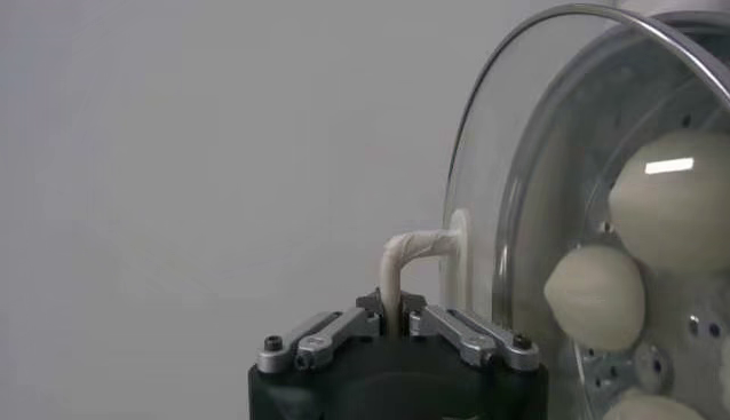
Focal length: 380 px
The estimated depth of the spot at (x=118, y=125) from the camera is 21 inches.
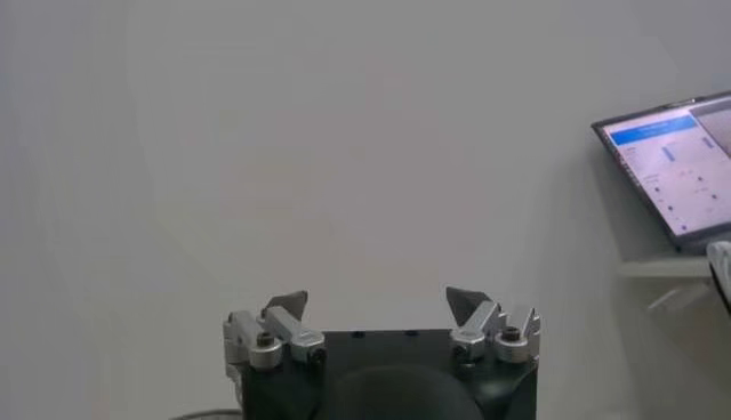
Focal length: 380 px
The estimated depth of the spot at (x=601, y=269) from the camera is 28 inches.
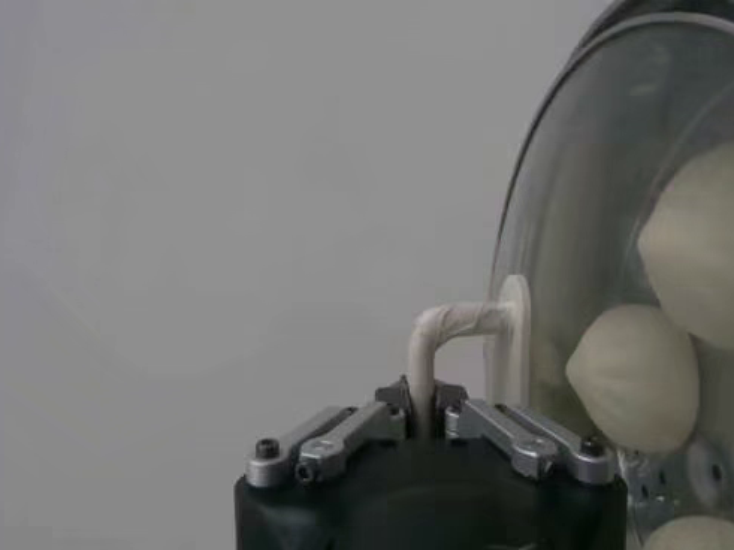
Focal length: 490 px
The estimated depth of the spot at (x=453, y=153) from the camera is 19 inches.
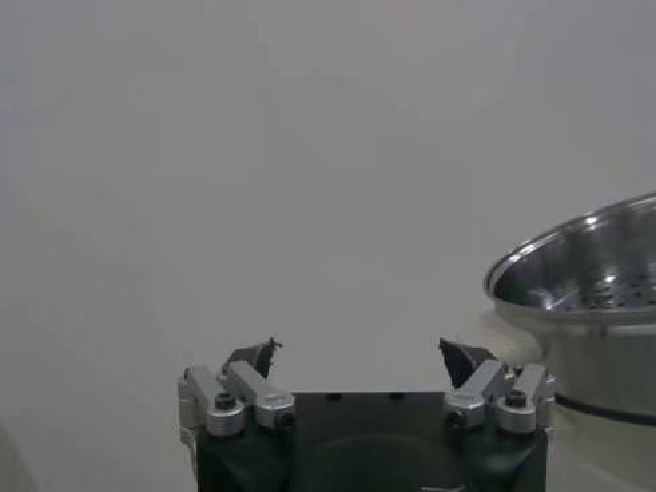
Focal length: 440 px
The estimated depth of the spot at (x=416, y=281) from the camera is 25 inches.
